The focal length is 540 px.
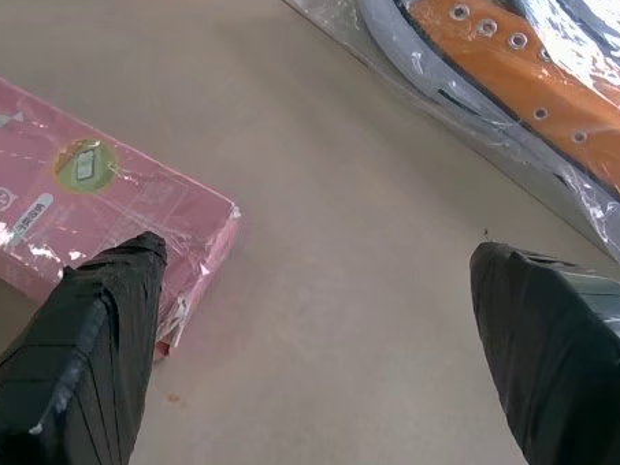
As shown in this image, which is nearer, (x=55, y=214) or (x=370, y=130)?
(x=55, y=214)

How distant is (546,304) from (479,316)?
0.084ft

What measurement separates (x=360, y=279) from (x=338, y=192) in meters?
0.050

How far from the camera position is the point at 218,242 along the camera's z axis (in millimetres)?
185

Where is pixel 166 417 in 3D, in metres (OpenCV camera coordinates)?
(-0.049, 0.063, 0.181)

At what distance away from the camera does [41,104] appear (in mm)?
189

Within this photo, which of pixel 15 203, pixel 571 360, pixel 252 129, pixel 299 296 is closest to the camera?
pixel 571 360

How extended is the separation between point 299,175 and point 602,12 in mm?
191

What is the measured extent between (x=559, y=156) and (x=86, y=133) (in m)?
0.222

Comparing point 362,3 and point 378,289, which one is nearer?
point 378,289

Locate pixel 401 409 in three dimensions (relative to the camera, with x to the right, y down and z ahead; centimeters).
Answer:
(3.4, 6.6, 20.7)

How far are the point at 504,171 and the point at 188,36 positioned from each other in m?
0.191

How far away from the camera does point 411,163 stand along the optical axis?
29.0cm

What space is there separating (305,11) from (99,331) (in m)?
0.312

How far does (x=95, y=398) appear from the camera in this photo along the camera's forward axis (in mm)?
65

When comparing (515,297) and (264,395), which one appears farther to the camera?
(264,395)

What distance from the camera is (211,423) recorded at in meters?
0.184

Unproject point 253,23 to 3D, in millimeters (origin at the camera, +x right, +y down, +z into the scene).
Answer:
(-34, -126, 319)

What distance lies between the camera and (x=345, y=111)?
0.300 metres

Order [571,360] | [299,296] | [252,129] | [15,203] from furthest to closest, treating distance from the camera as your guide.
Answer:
[252,129] > [299,296] > [15,203] > [571,360]

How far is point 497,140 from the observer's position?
295 millimetres

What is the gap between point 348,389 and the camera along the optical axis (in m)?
0.205

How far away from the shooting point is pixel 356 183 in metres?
0.270
